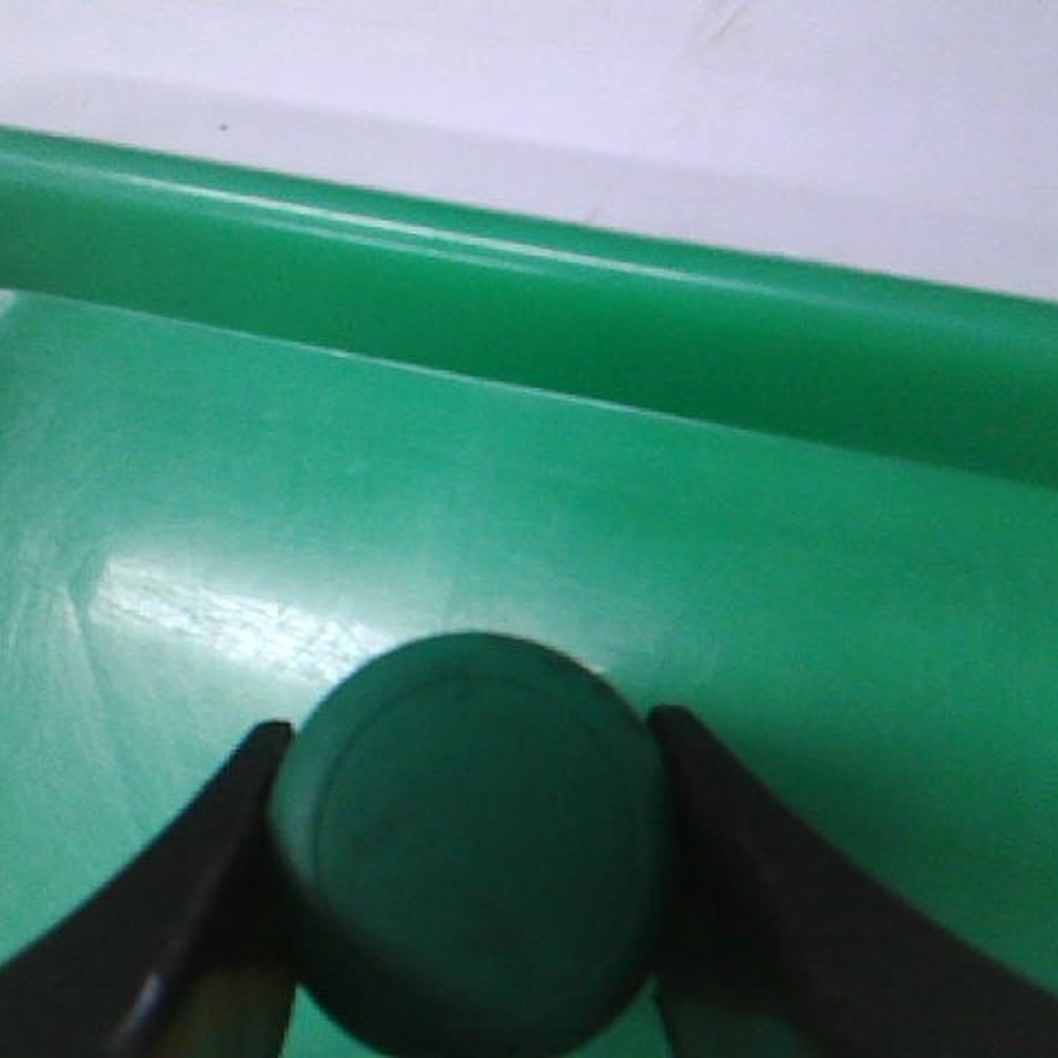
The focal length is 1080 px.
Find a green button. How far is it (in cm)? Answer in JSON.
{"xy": [472, 816], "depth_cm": 9.3}
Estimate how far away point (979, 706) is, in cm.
17.4
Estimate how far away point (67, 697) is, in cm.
18.9
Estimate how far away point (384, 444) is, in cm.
19.2
